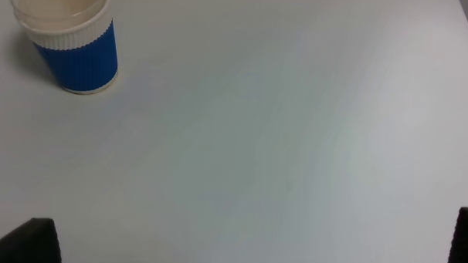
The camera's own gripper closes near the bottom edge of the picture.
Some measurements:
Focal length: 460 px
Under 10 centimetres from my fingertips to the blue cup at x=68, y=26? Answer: no
